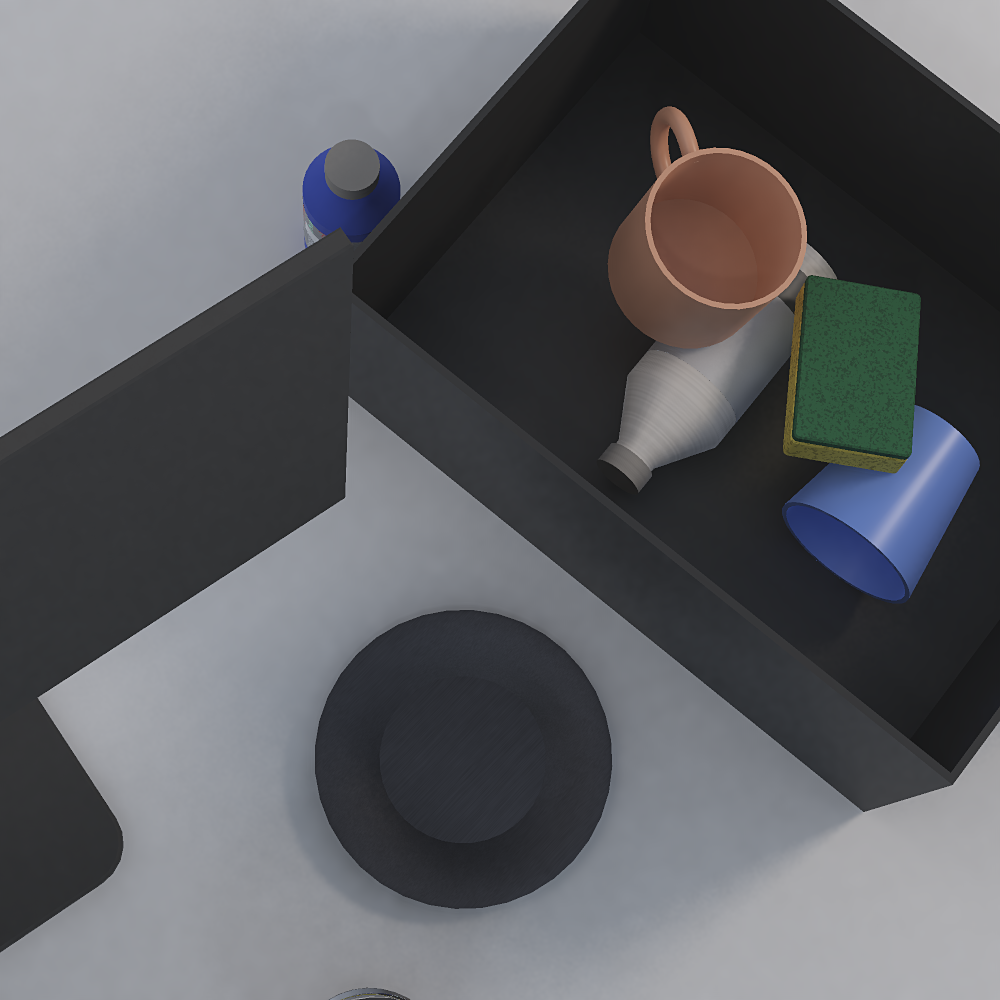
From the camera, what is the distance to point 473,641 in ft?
3.769

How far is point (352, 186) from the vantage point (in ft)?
3.599

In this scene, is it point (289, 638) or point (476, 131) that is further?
point (289, 638)

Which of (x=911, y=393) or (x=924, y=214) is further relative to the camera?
(x=924, y=214)

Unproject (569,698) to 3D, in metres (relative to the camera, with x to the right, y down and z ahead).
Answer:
(0.039, 0.112, 1.145)

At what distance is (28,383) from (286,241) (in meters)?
0.173

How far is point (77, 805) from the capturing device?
1.112m

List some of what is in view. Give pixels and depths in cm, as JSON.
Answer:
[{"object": "plate", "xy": [463, 759], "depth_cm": 114.1}, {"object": "cup", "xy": [885, 511], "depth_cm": 110.7}]

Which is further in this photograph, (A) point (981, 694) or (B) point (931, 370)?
(B) point (931, 370)

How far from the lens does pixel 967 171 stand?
3.696ft

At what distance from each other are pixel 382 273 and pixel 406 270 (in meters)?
0.050

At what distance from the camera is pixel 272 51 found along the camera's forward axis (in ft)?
4.048

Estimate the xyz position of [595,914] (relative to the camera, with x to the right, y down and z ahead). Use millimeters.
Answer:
(53, 232, 1131)

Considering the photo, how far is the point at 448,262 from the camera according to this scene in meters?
1.209

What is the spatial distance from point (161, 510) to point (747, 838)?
465 mm

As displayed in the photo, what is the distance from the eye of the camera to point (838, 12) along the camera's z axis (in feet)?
3.561

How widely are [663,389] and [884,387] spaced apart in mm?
122

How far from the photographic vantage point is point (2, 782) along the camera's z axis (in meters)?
1.111
